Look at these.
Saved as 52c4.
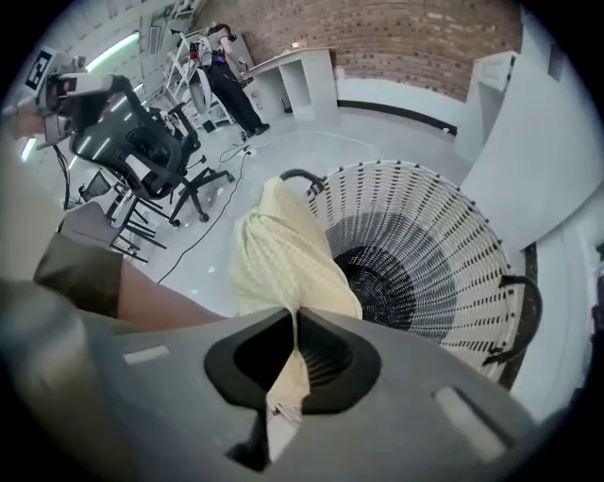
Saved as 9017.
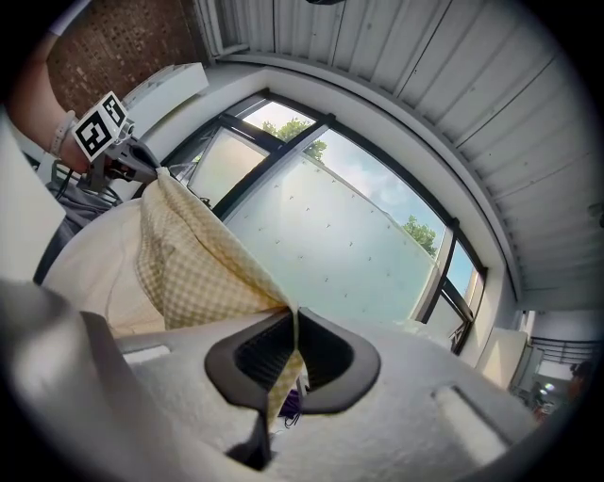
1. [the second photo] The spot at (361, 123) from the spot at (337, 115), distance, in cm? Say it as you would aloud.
Twenty-six centimetres
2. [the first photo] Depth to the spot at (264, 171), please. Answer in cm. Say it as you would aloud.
Ninety-eight centimetres
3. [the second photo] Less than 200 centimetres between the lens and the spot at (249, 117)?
Yes
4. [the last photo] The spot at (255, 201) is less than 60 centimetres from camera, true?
No
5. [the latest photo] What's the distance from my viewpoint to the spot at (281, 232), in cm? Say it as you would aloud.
Ninety-eight centimetres
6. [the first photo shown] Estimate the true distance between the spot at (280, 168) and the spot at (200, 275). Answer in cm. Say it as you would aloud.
Eighty-six centimetres
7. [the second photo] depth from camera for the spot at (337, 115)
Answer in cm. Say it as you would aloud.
One hundred eleven centimetres
